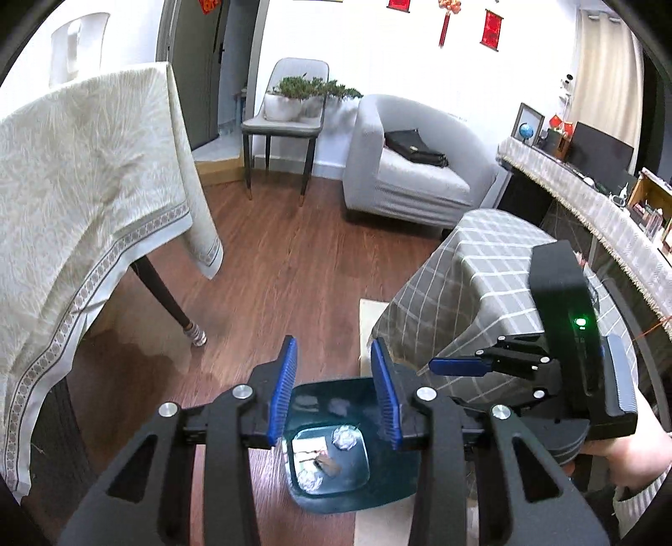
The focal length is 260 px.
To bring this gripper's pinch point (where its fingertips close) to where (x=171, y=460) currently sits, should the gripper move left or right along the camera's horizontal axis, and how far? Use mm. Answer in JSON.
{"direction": "left", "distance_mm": 43}

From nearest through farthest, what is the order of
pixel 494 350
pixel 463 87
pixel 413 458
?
pixel 494 350 < pixel 413 458 < pixel 463 87

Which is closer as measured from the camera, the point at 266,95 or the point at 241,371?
the point at 241,371

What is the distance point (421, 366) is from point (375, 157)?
2.964 ft

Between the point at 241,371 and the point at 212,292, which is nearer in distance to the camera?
the point at 241,371

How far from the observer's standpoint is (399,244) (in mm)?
1247

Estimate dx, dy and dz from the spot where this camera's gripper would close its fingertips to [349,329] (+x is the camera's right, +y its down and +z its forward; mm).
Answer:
(51, 136, 713)

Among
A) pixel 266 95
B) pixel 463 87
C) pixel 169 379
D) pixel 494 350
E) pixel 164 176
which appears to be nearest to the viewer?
pixel 494 350

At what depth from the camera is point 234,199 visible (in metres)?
1.338

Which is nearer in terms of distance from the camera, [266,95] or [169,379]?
[169,379]

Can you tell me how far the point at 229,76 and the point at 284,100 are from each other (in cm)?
186.6

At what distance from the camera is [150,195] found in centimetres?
29.4

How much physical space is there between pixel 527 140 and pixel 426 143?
33.35 inches

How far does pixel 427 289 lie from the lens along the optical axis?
0.384m

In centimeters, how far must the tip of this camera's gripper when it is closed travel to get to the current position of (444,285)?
26.6

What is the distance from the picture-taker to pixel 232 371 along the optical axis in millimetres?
665

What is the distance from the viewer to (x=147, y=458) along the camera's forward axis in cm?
4.4

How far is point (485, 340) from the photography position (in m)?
0.242

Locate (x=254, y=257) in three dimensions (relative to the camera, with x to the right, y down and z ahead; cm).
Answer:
(-32.6, -8.6, 102.2)

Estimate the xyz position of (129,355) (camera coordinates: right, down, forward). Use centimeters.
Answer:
(-65.2, 24.8, 60.2)

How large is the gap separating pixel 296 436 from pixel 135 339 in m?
0.605

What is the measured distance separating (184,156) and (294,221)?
0.915 m

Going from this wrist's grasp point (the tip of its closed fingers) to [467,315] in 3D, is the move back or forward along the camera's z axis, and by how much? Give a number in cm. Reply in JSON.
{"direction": "forward", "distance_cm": 18.0}

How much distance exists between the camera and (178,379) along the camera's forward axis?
0.605 m

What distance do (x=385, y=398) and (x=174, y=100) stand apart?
452 mm

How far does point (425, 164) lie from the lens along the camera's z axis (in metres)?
1.179

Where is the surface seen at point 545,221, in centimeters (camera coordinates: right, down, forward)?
(157.1, -41.7, 139.8)
